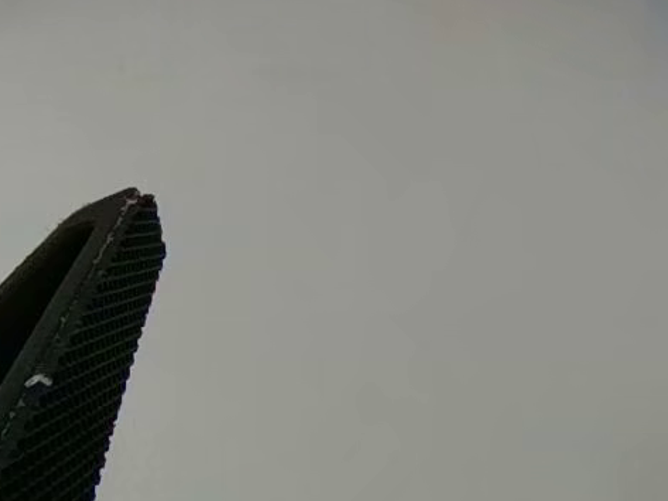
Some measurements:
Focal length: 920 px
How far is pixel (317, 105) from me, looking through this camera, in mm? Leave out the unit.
436
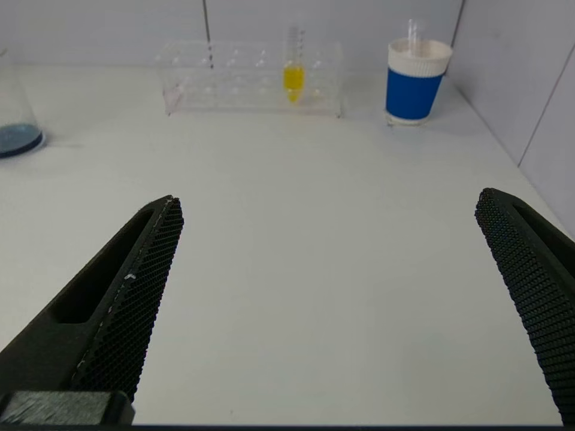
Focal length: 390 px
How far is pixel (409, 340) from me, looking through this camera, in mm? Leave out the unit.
273
